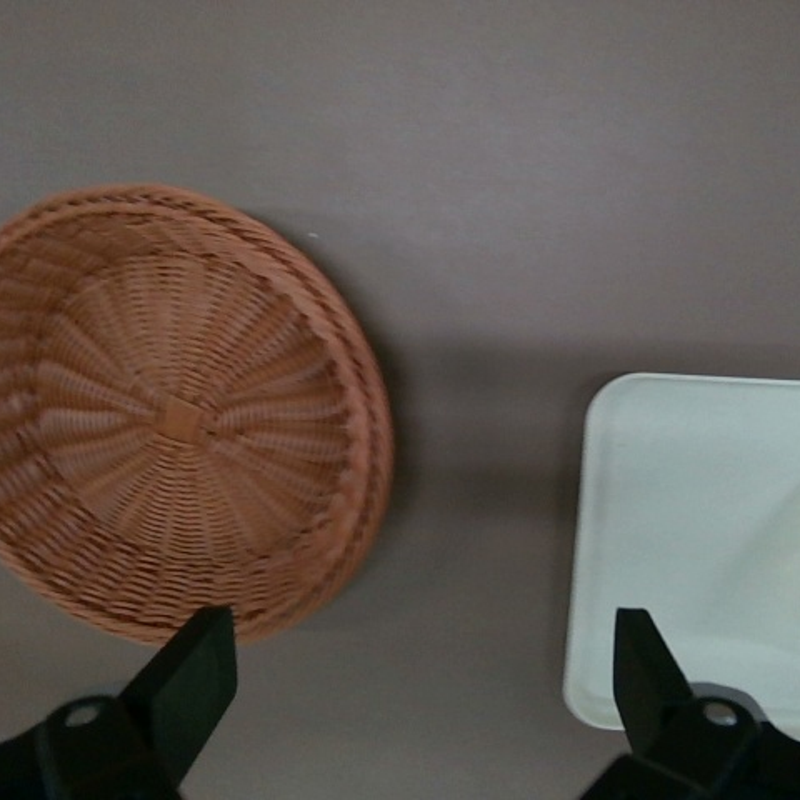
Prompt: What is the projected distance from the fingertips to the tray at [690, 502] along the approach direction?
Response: approximately 267 millimeters

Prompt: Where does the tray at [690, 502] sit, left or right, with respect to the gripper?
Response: right

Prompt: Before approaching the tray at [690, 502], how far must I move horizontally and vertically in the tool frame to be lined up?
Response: right by 158 millimeters / down by 56 millimeters

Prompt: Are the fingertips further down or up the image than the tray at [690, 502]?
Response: down

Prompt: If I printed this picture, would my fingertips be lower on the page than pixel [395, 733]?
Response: no

